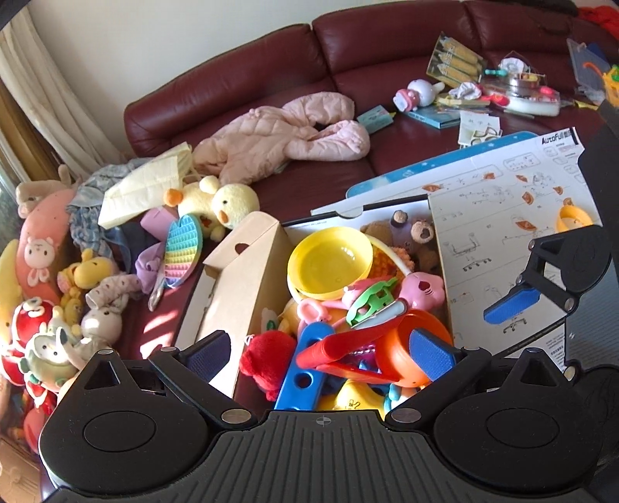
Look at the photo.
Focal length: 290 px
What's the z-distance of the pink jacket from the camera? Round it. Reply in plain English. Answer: 0.85 metres or so.
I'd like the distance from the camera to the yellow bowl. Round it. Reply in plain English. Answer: That's 0.37 metres.
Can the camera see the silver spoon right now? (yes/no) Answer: No
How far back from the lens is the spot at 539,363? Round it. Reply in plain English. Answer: Somewhere near 0.07 metres.
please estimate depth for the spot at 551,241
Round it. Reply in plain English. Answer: Roughly 0.15 metres.
